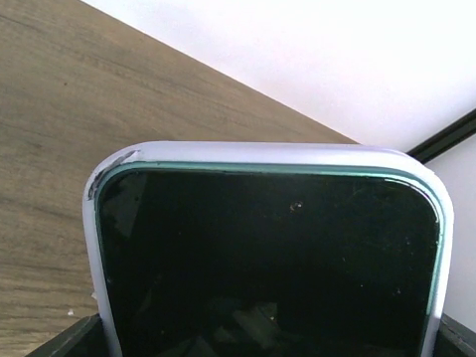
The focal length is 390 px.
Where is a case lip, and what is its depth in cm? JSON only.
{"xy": [176, 152], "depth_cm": 7.6}
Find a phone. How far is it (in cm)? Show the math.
Position in the image: (269, 276)
Opposite edges: (94, 286), (445, 286)
Span in the image = 445 - 94 = 351 px
True span: about 7.3 cm
Distance from the camera = focal length * true span / span in the image = 390 * 7.3 / 351 = 8.1 cm
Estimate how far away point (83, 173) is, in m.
0.366
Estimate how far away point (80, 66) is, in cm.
42.7
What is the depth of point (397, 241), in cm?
7.5
